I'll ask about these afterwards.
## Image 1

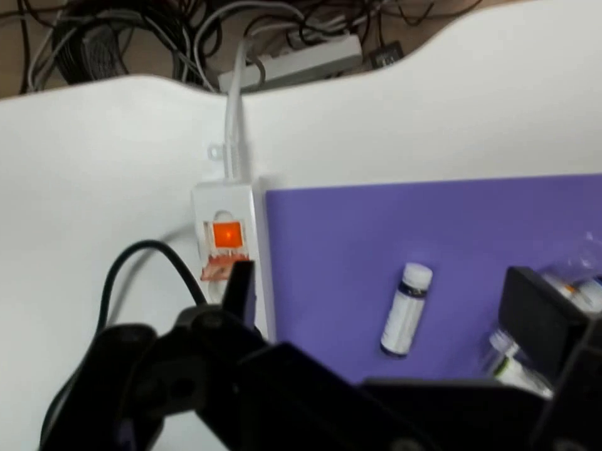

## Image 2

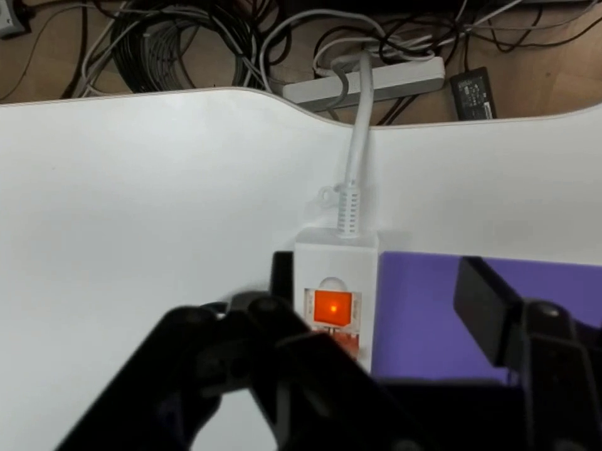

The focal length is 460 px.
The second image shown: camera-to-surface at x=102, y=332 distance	339 mm
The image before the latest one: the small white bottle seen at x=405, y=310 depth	379 mm
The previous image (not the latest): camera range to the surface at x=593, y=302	362 mm
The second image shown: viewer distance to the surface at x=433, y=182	283 mm
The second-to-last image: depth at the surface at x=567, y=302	131 mm
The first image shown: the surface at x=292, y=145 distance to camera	375 mm
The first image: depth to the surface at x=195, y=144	378 mm
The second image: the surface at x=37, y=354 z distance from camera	352 mm
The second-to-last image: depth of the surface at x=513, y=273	154 mm
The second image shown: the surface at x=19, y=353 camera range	354 mm
